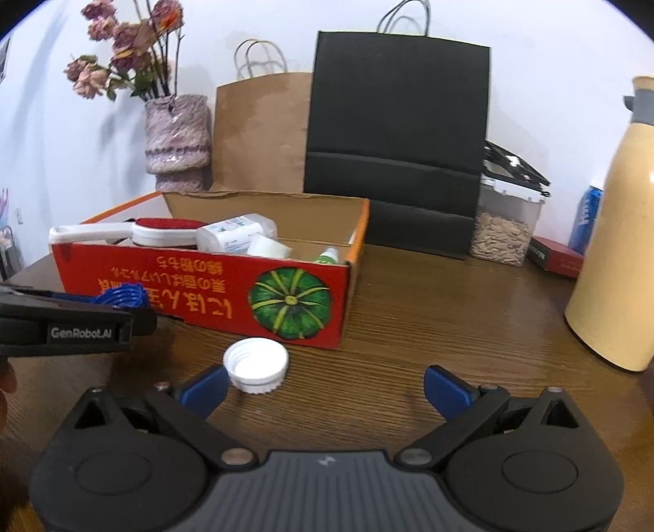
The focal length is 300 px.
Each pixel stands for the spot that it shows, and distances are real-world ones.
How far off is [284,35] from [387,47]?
23.3cm

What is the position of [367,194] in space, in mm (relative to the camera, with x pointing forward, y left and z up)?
(412, -55, 143)

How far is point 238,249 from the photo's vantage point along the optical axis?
328 mm

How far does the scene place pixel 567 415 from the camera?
0.063 meters

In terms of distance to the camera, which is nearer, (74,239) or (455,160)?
(74,239)

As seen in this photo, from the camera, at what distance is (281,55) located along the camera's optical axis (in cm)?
42.8

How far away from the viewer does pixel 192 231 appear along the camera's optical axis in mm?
346

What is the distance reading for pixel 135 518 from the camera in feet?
0.106

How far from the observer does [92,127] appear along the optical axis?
577 millimetres

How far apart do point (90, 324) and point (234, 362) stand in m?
0.100

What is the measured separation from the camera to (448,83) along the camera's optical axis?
1.021 feet

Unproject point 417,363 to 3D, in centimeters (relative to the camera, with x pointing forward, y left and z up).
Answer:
(21.8, -6.7, -5.1)

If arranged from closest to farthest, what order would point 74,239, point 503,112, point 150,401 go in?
1. point 150,401
2. point 74,239
3. point 503,112

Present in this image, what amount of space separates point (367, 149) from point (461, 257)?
8.01 inches

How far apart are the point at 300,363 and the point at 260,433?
0.065 meters

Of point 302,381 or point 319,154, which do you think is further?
point 319,154

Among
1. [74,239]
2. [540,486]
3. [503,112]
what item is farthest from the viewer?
[503,112]

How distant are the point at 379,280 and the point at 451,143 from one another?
0.218 m

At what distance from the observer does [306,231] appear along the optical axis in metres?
0.416

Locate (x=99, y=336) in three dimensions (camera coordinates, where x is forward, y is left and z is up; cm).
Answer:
(10.6, 10.1, -1.8)

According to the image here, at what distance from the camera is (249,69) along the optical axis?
1.478ft

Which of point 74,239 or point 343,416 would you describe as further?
point 74,239

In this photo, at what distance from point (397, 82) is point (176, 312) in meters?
0.388
